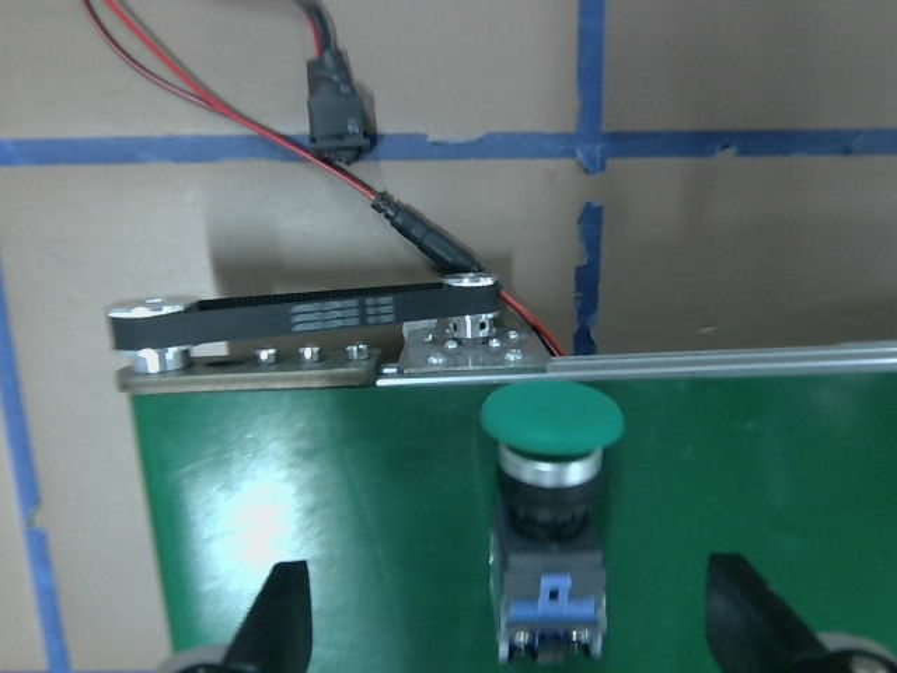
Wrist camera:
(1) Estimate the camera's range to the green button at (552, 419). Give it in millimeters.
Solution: 191 mm
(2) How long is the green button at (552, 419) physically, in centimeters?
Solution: 4.3 cm
